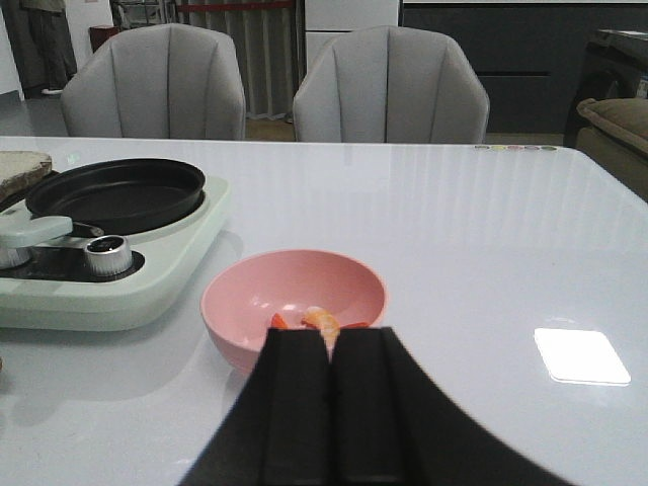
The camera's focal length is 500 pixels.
The estimated depth of the glossy white table @ [487, 232] from the camera is 22.4 inches.
The estimated depth of pixel [327, 466] from the camera is 2.9 inches.
The estimated depth of pixel [316, 423] from the camera is 3.2 inches.
The estimated depth of pixel [368, 293] from the camera is 14.6 inches.
